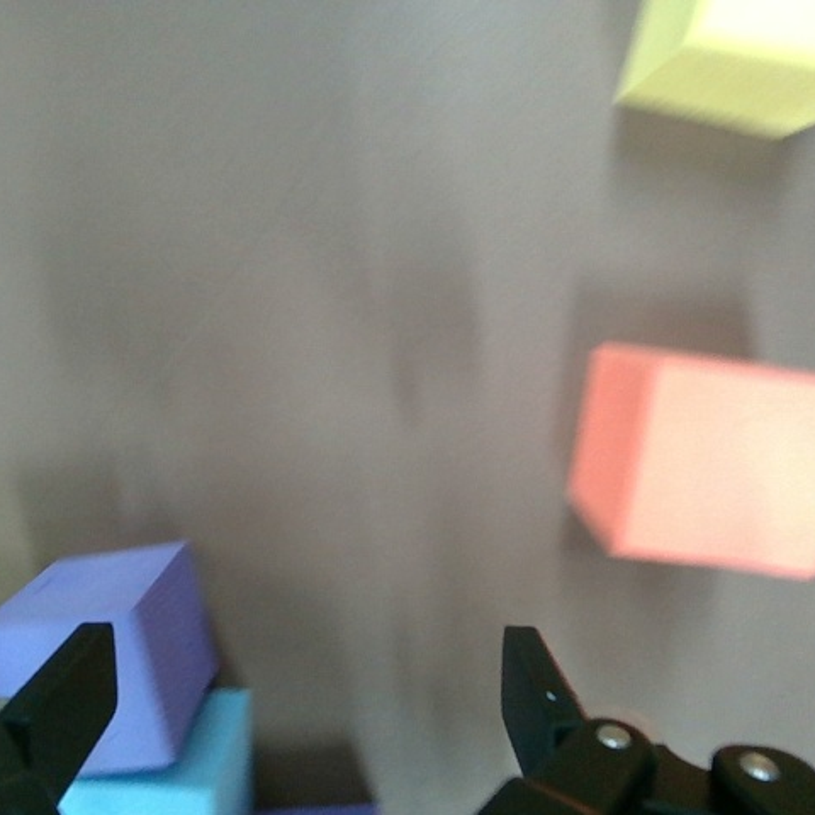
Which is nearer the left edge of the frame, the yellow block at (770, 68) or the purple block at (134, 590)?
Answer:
The purple block
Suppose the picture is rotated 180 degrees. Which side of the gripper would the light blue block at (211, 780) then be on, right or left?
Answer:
Right
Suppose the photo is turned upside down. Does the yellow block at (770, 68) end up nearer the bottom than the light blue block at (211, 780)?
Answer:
Yes
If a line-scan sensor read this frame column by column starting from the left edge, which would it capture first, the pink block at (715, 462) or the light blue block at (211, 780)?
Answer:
The light blue block
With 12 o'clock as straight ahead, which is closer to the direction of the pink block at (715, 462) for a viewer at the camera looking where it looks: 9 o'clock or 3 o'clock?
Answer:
3 o'clock
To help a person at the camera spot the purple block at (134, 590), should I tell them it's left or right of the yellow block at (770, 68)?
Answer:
Left
